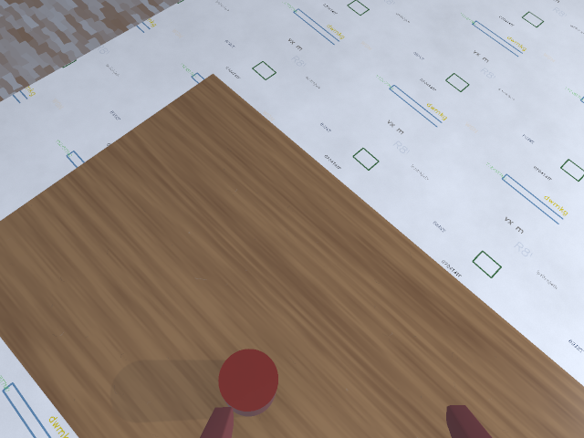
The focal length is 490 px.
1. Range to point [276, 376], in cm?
35.9 cm
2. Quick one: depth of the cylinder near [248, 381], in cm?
35.6 cm
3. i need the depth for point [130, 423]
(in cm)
38.4 cm
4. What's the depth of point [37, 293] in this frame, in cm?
42.3 cm
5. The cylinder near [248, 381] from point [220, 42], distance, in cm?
38.4 cm
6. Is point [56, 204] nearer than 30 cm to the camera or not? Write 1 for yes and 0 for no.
0
